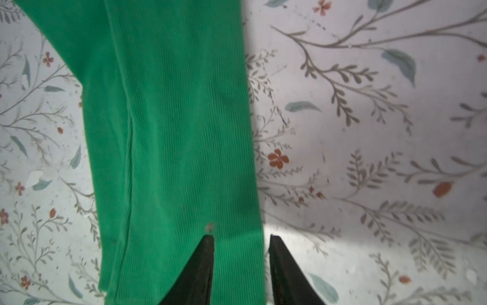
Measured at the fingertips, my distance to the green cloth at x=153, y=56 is 138 mm.
